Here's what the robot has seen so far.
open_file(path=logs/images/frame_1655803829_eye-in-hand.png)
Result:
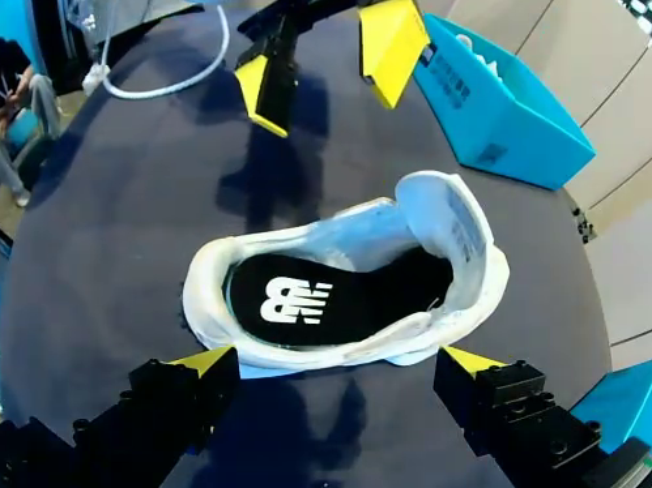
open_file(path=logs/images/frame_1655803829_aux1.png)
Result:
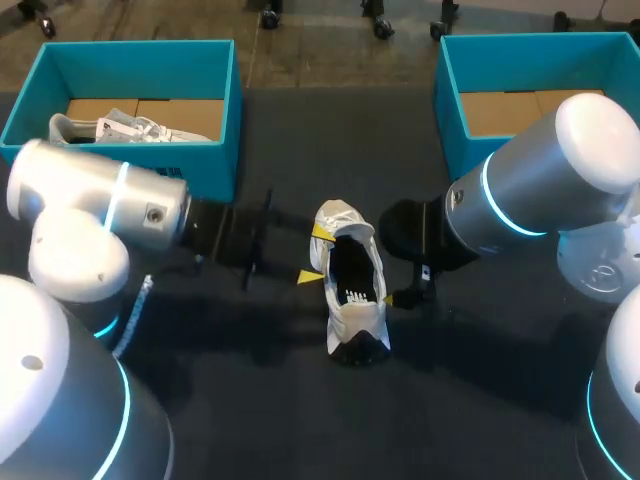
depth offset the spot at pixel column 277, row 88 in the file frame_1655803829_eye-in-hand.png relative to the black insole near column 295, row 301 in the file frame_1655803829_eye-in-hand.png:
-5.6 cm
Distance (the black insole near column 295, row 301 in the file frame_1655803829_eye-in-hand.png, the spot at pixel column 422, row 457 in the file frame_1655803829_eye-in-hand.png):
19.6 cm
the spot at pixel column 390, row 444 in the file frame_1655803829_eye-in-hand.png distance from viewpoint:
19.1 cm
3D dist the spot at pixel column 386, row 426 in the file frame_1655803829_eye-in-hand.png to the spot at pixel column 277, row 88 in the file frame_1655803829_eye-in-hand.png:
25.9 cm
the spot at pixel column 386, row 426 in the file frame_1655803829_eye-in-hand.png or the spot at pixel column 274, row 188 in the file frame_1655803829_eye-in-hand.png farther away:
the spot at pixel column 274, row 188 in the file frame_1655803829_eye-in-hand.png
